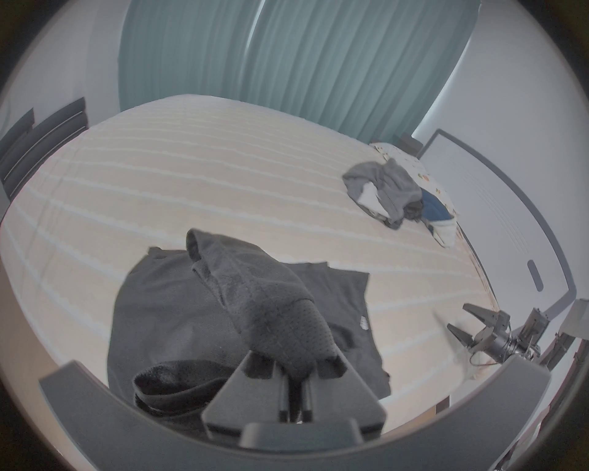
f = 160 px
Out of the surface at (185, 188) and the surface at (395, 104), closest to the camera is the surface at (185, 188).
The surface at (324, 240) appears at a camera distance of 29.6 centimetres.
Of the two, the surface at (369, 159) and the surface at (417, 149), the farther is the surface at (417, 149).
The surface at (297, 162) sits 46.7 centimetres from the camera.
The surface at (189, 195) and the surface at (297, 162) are 32.8 centimetres apart.
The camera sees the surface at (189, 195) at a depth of 26.2 centimetres.
